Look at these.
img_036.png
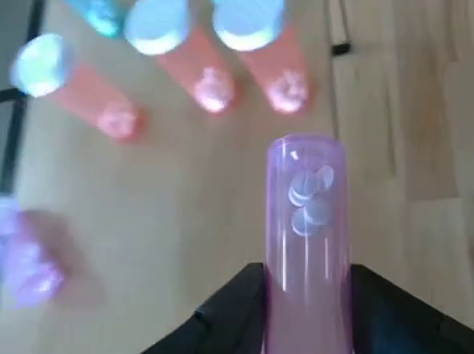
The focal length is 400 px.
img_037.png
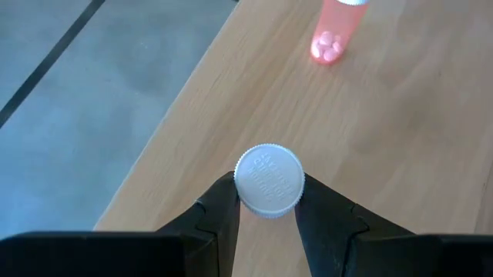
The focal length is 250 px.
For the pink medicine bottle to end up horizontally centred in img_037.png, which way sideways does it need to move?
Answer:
left
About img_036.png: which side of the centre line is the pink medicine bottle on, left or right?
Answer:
left
